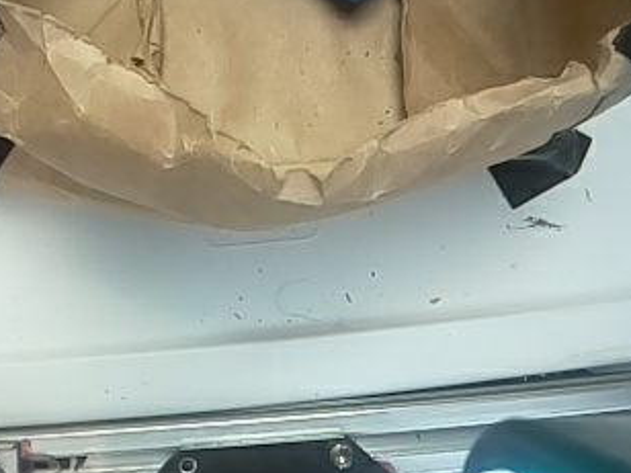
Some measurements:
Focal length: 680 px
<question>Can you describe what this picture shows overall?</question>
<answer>An open, crumpled brown paper bag or paper-lined container sits at the top of the view, with black tape-like pieces near its edges. Below it is a white surface scattered with small dark specks. Along the bottom edge are a metal rail, a black part with screws and a blurry teal shape.</answer>
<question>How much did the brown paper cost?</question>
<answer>The photo doesn't show a price, so I can't tell what it cost.</answer>
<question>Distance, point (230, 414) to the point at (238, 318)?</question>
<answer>0.040 m</answer>
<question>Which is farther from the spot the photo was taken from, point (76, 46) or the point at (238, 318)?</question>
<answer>the point at (238, 318)</answer>
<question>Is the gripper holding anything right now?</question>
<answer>Nothing can be seen held in a gripper, though the view doesn't clearly show its fingers.</answer>
